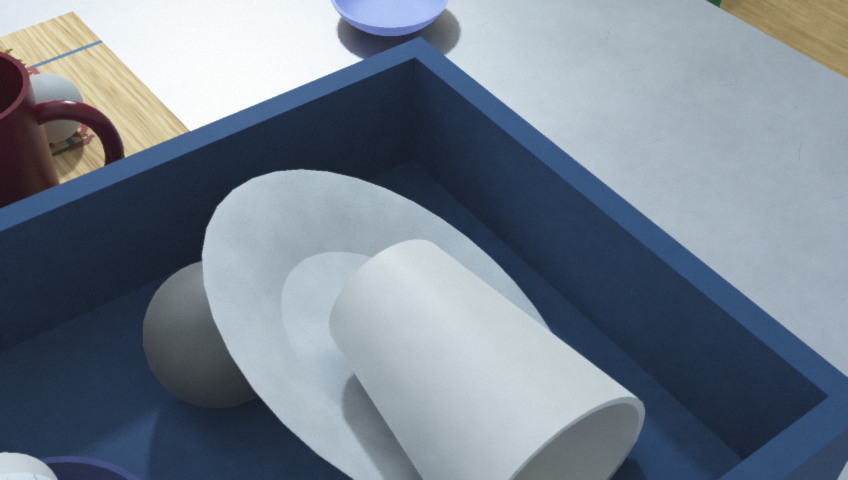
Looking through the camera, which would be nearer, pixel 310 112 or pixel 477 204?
pixel 310 112

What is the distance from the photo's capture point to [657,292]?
48.7cm

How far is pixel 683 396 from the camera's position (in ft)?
1.653

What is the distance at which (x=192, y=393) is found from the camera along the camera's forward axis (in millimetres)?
465

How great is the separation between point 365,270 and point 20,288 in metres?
0.184

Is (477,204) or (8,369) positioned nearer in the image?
(8,369)

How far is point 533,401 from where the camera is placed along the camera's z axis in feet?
1.191

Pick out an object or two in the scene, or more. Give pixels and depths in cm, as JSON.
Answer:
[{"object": "cup", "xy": [476, 375], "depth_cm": 37.5}]

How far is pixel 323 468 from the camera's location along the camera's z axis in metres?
0.477

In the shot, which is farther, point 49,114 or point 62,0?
point 62,0

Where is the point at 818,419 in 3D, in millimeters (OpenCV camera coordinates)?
(152, 69, 416)

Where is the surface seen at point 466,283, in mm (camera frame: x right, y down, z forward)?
(16, 17, 410)

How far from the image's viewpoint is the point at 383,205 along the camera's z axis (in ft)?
1.750

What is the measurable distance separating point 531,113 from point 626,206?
17.9cm

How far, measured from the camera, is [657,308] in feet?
1.613

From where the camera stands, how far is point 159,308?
0.465 meters

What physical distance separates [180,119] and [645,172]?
0.278 meters

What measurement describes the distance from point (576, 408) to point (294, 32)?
1.402ft
